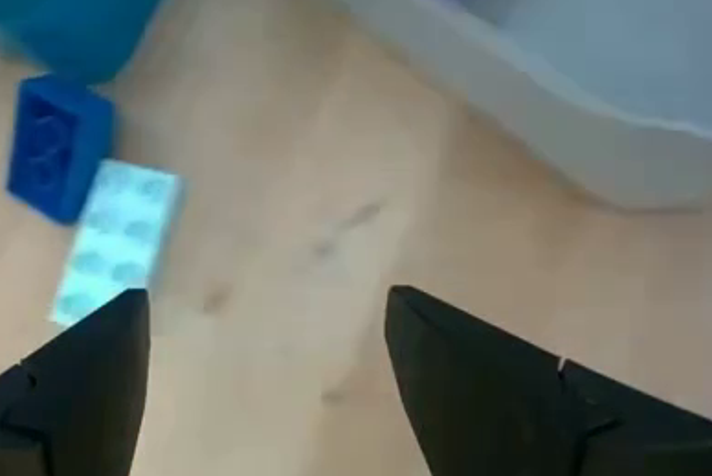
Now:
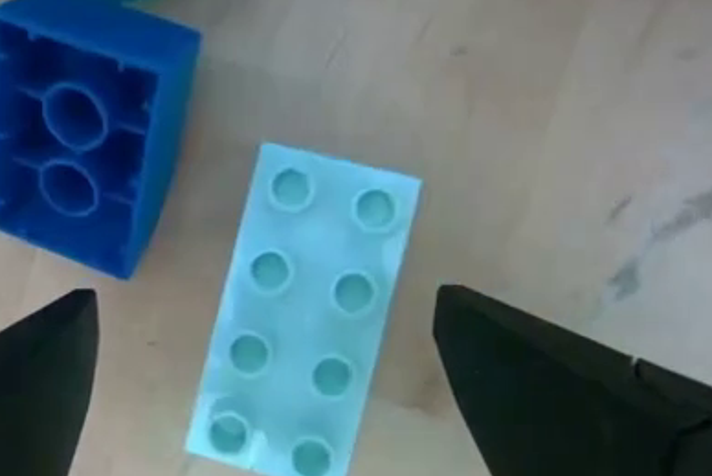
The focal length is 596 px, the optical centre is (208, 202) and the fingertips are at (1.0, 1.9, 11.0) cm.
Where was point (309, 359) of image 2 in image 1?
[110, 264]
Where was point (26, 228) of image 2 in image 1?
[21, 192]
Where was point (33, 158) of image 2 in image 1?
[29, 156]
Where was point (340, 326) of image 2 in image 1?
[128, 248]
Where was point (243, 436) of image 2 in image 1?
[71, 301]
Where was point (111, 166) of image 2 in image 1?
[61, 163]
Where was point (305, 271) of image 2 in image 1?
[115, 219]
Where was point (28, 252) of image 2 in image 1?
[22, 206]
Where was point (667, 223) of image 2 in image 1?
[345, 221]
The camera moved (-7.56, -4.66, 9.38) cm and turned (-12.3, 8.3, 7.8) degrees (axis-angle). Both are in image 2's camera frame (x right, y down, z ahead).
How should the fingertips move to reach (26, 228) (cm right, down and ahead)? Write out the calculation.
Same point in image 1: (21, 192)
Lens distortion: small
Corrected for the turn = (21, 192) rotated by (12.3, -8.3, -7.8) degrees = (-94, 91)
Parallax in y = 91 - 228 = -137 px
Pixels from centre = 91 - 202 = -111 px
Depth = (focal length * move down - pixels from centre * move ahead) / parallax = (596 * (-4.66) - (-111) * 9.38) / (-137) = (-2777.36 - (-1041.18)) / (-137) = -1736.18 / (-137) = 12.7 cm
Right of the camera = (x - centre x) * depth / focal length = (26 - 208) * 12.7 / 596 = -3.9 cm
Down from the camera = (y - centre y) * depth / focal length = (228 - 202) * 12.7 / 596 = 0.6 cm
Offset = (right, down, depth) - fingertips = (-3.9, 0.6, 12.7) - (1.0, 1.9, 11.0) = (-4.9, -1.3, 1.7) cm
Between the fingers? no
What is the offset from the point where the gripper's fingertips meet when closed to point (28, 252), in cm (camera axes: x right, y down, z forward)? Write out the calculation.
Same point in image 1: (22, 206)
Lens distortion: small
Corrected for the turn = (22, 206) rotated by (12.3, -8.3, -7.8) degrees = (-89, 107)
Parallax in y = 107 - 252 = -145 px
Pixels from centre = 107 - 202 = -95 px
Depth = (focal length * move down - pixels from centre * move ahead) / parallax = (596 * (-4.66) - (-95) * 9.38) / (-145) = (-2777.36 - (-891.1)) / (-145) = -1886.26 / (-145) = 13.0 cm
Right of the camera = (x - centre x) * depth / focal length = (28 - 208) * 13.0 / 596 = -3.9 cm
Down from the camera = (y - centre y) * depth / focal length = (252 - 202) * 13.0 / 596 = 1.1 cm
Offset = (right, down, depth) - fingertips = (-3.9, 1.1, 13.0) - (1.0, 1.9, 11.0) = (-4.9, -0.8, 2.0) cm
Between the fingers? no
